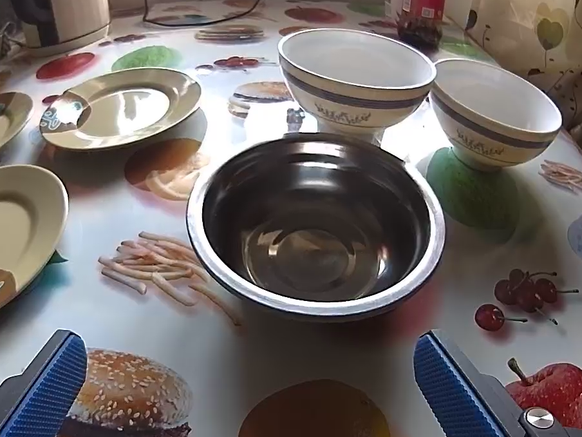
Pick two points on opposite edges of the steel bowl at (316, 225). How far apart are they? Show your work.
Real size ≈ 12.5 cm
Opposite edges: (192, 194), (440, 256)
Size in the image = √((440 - 192)² + (256 - 194)²) = 256 px
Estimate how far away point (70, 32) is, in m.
0.490
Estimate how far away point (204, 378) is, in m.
0.170
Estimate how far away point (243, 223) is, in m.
0.224
